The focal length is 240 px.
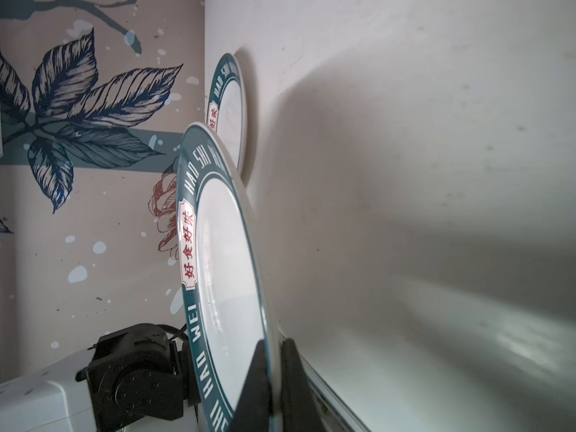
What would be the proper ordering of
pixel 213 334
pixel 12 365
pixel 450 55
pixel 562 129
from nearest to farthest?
pixel 562 129, pixel 450 55, pixel 213 334, pixel 12 365

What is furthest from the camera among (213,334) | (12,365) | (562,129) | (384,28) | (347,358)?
(12,365)

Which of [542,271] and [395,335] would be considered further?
[395,335]

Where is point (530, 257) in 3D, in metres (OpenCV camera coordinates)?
(0.070, 0.011, 0.075)

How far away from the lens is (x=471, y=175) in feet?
0.279

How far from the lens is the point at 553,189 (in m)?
0.069

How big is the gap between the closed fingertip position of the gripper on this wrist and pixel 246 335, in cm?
5.7

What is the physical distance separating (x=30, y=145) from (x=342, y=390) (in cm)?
60.8

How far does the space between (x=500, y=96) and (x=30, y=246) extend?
652mm

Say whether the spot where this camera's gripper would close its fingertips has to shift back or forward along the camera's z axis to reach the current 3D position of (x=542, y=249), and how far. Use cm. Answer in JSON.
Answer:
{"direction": "back", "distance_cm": 2.2}

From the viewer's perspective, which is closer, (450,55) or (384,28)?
(450,55)

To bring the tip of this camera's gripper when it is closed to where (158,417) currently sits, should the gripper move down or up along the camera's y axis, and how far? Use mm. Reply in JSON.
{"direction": "down", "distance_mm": 127}

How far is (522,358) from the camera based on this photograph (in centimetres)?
7.8

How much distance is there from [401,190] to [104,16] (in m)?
0.638

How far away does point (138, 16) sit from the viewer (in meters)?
0.475

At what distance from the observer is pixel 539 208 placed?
72mm

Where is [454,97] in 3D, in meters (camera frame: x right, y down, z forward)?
(0.058, -0.039, 0.088)

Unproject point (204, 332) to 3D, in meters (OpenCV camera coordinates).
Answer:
(-0.069, 0.089, 0.197)

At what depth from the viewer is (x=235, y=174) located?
0.088 m

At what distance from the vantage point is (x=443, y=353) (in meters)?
0.098

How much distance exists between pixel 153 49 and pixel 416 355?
64.3cm

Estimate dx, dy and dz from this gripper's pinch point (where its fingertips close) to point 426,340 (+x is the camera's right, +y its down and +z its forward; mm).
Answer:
(63, -1, 9)

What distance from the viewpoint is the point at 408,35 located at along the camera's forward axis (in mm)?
102

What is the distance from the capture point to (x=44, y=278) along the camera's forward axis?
0.441 m

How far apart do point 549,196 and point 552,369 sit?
4.5 centimetres

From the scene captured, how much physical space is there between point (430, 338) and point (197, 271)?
0.580 ft
